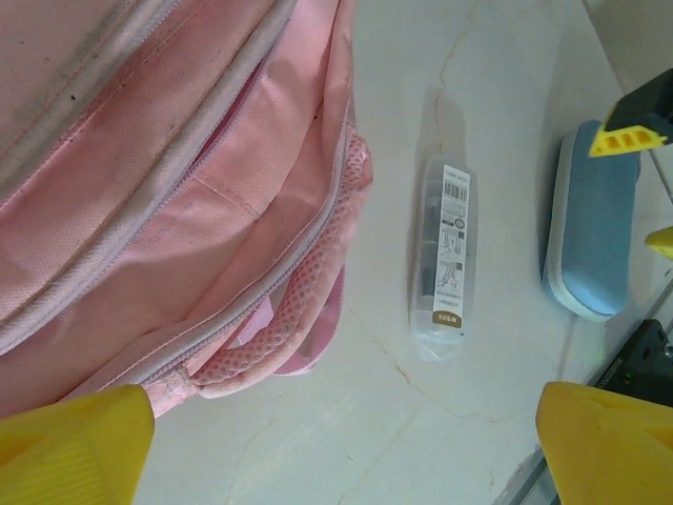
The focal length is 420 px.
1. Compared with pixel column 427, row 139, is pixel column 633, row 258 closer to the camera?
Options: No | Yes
No
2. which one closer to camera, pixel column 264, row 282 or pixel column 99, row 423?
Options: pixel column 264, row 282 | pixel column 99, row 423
pixel column 99, row 423
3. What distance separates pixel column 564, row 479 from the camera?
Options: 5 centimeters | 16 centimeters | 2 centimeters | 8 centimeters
8 centimeters
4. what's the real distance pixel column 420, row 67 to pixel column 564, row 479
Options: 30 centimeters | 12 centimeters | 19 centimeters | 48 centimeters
30 centimeters
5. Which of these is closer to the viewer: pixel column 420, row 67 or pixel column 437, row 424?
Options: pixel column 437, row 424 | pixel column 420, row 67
pixel column 437, row 424
